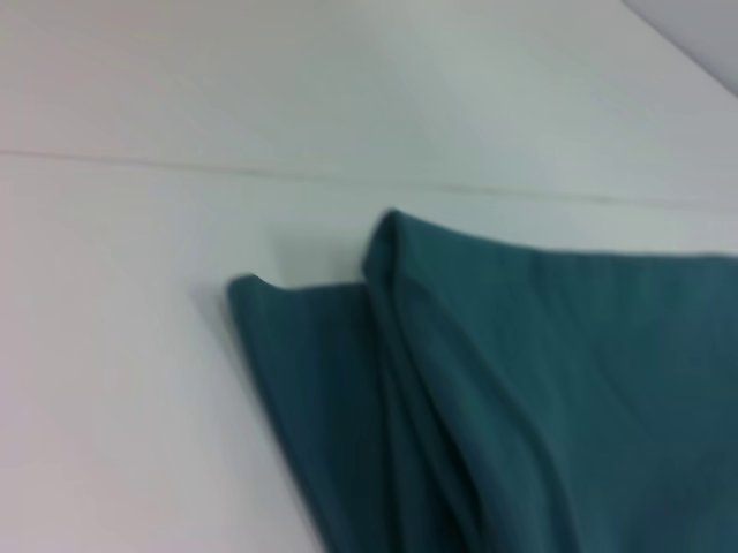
Identify the one closer to the camera: the point at (353, 447) or the point at (702, 20). Answer in a sentence. That would be the point at (353, 447).
Is the point at (190, 27) nearer than 120 centimetres to the camera or not? yes
How much distance separates the camera from the point at (361, 38)? Tell me briefly. About 57.3 centimetres from the camera.
whether the point at (632, 100) is farther from the viewer than the point at (112, 145) yes
